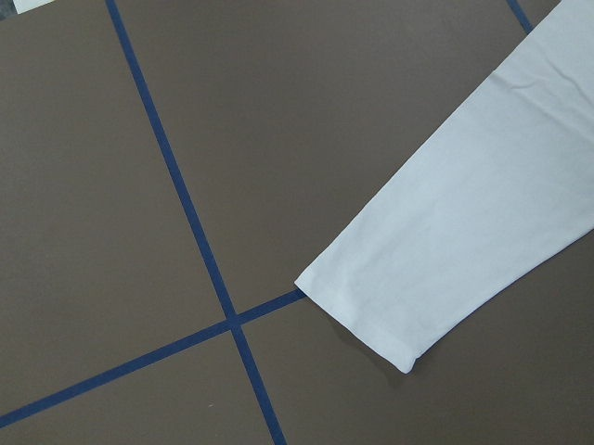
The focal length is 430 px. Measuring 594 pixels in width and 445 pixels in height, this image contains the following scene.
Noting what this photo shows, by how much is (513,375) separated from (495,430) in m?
0.050

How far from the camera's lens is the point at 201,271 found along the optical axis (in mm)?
408

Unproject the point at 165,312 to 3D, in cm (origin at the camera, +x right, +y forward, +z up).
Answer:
(-12.2, 40.0, -8.2)

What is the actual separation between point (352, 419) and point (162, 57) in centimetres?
40.3

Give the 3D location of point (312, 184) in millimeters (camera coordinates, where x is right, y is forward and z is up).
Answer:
(15, 424, 40)

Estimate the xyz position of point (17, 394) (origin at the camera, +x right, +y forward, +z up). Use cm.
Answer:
(-25.3, 38.7, -15.3)

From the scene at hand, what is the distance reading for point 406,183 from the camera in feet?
1.387

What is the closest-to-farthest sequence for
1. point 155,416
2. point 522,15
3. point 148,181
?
point 155,416 → point 148,181 → point 522,15

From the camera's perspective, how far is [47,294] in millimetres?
405

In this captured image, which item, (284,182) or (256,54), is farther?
(256,54)

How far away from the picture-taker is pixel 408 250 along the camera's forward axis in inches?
16.09

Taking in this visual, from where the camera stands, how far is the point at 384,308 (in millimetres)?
396

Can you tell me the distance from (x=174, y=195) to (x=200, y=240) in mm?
53

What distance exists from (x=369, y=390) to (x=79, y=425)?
10.23 inches

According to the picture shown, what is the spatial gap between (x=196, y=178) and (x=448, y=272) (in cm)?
25.9

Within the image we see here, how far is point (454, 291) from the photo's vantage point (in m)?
0.401

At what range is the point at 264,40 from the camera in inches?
17.99

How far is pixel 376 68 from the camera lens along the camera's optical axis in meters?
0.449

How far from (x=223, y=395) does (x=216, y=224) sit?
0.512 ft

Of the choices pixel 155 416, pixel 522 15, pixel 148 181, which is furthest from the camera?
pixel 522 15

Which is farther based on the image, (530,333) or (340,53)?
(340,53)

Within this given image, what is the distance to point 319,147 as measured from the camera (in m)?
0.431

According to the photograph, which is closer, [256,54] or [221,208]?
[221,208]
